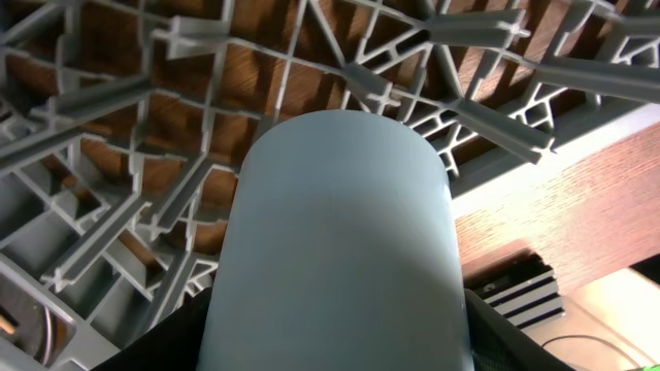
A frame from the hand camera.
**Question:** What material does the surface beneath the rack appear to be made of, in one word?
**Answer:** Wood

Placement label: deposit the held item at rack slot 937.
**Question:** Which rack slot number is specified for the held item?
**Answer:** Slot 937

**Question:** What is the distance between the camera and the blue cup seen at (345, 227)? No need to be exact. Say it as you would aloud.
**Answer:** seven centimetres

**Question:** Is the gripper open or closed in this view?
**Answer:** Closed around an object

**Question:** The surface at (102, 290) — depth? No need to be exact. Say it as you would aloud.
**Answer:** twenty-two centimetres

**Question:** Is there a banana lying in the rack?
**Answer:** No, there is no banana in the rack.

